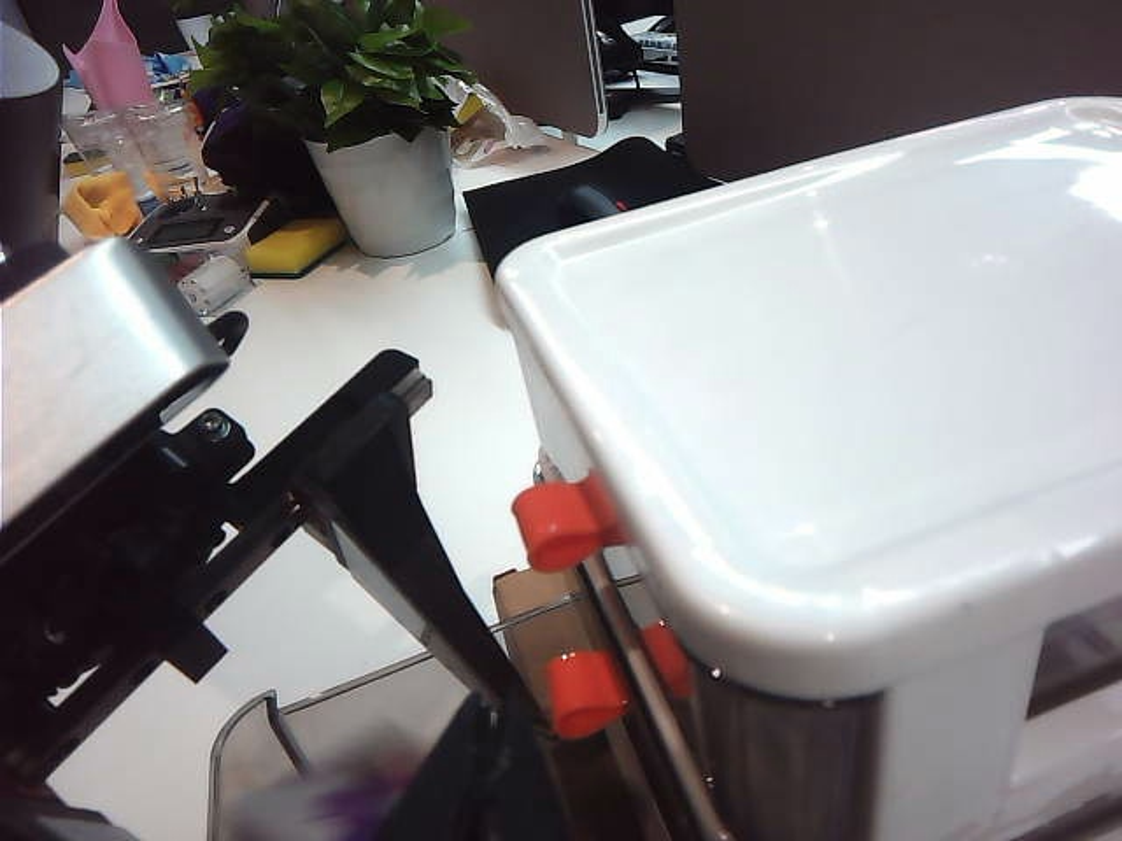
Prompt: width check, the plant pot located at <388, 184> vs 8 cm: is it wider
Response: yes

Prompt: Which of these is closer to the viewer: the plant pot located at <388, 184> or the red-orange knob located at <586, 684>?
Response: the red-orange knob

